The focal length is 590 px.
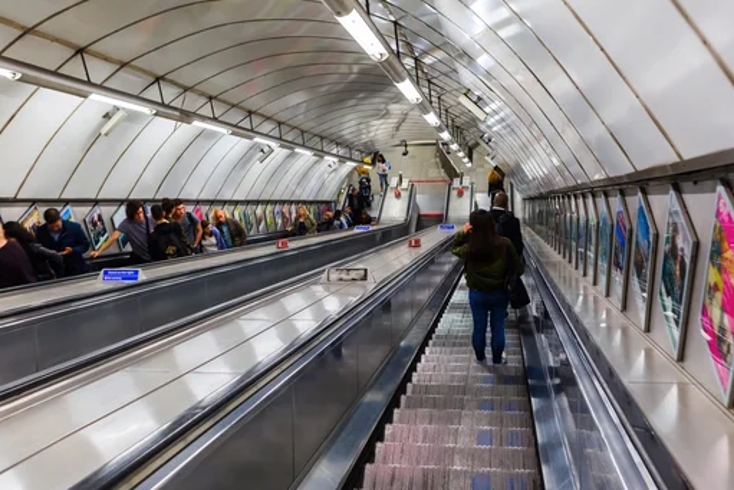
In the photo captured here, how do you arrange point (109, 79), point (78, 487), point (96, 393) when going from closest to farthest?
point (78, 487), point (96, 393), point (109, 79)

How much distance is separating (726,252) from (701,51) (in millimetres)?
1017

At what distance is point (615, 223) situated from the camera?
6.21 meters

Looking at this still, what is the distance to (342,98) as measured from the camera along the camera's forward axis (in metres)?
21.5

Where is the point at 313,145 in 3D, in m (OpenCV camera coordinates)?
(-2.51, -4.67, 27.91)

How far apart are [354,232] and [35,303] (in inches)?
514

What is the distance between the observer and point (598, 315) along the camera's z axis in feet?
19.5

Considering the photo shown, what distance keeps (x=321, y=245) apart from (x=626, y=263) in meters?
9.42

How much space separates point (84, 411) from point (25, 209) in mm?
11974

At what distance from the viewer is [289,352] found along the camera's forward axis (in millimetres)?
3539

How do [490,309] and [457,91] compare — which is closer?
[490,309]

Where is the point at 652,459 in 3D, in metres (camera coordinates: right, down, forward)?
(1.07, 0.80, 2.23)

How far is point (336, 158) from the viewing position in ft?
83.9

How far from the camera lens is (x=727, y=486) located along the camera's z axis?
2221mm

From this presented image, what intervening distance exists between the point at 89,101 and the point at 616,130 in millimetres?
11501

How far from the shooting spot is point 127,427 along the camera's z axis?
2.47 metres

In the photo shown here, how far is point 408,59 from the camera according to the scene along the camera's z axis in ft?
55.8

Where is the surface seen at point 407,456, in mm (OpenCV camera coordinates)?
(298, 1566, 4420)

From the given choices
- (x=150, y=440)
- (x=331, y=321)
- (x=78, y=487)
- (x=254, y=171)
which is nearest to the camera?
(x=78, y=487)

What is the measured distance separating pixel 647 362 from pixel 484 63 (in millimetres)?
7386

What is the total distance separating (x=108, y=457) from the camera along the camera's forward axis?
7.11 ft

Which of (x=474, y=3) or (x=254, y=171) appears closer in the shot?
(x=474, y=3)

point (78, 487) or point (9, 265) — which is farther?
point (9, 265)
